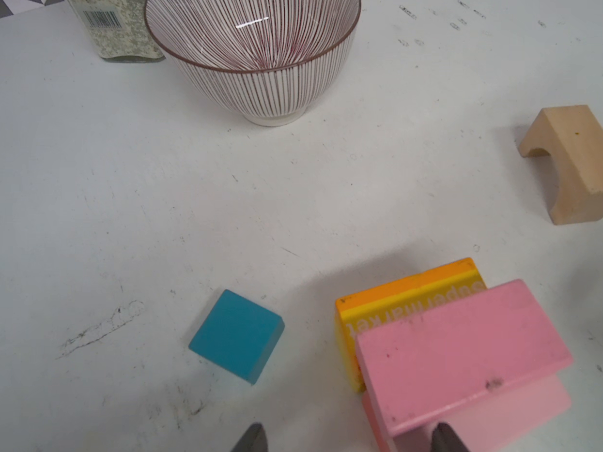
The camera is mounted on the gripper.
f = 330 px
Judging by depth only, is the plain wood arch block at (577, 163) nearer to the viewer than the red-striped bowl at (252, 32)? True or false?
True

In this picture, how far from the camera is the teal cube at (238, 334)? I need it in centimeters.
15 centimeters

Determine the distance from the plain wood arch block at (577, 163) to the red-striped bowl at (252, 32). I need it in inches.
9 inches

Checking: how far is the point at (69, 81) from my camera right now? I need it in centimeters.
27 centimeters

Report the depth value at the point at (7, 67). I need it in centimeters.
28 centimeters

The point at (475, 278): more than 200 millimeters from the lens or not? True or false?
False

